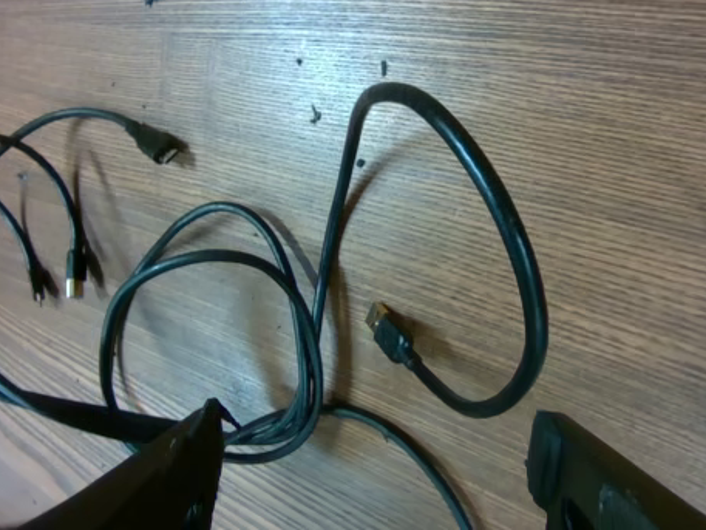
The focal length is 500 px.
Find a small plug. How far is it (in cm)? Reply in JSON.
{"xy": [393, 337], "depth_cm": 22.6}
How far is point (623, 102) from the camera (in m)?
0.184
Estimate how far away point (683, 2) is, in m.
0.171
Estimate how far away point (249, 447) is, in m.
0.291
